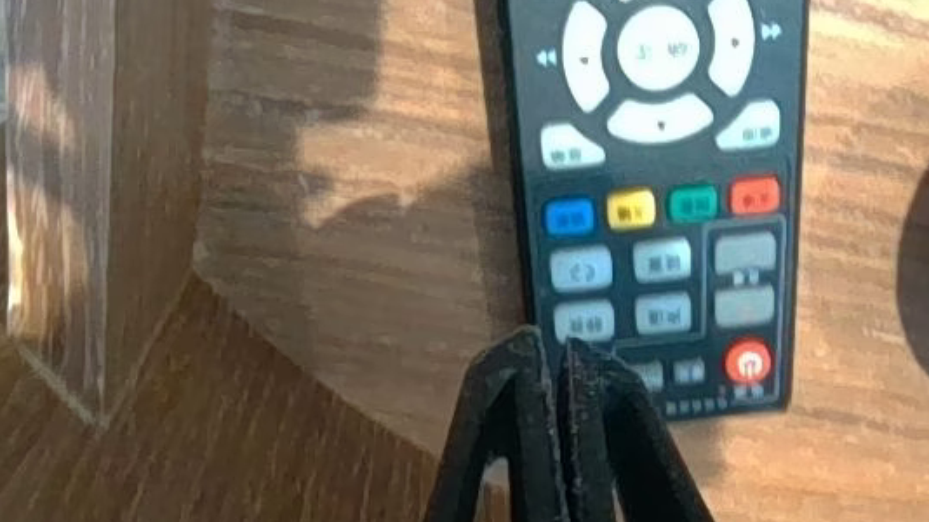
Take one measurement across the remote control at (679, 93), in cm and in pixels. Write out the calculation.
Actual size: about 4.7 cm
Opposite edges: (510, 93), (802, 93)
Size in the image = 802 - 510 = 292 px
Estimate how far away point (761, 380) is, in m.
0.209
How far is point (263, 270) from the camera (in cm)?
21.4
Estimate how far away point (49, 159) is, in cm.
14.0
